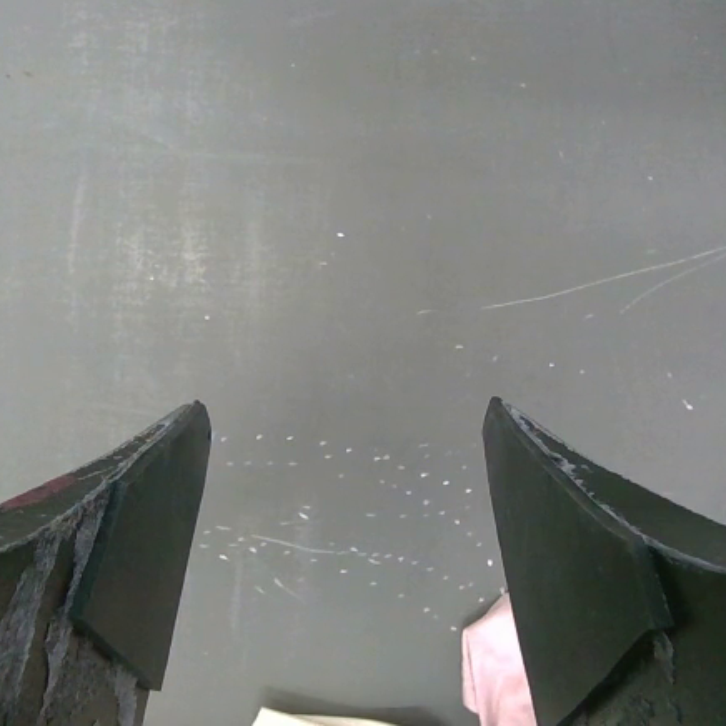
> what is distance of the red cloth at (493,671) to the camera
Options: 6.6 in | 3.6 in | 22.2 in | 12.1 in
12.1 in
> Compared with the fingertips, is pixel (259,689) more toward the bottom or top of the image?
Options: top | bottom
bottom
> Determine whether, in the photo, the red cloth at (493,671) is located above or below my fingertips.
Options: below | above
below
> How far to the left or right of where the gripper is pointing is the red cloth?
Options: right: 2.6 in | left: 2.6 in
right: 2.6 in
